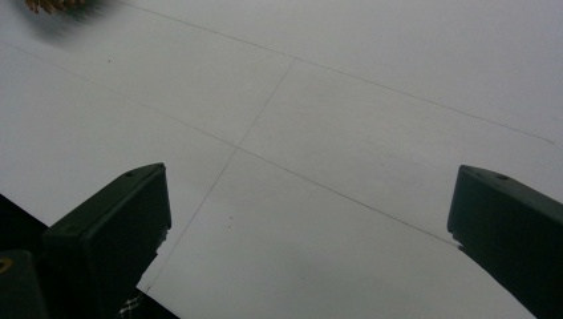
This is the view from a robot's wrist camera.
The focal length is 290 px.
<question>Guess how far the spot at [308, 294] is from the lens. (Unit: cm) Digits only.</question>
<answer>16.6</answer>
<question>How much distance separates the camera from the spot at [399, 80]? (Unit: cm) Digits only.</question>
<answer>22.3</answer>
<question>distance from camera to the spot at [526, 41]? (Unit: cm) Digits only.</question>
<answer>22.7</answer>
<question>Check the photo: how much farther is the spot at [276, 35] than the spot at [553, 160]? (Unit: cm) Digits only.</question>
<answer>6.8</answer>
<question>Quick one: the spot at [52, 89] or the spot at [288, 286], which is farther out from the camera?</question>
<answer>spot at [52, 89]</answer>
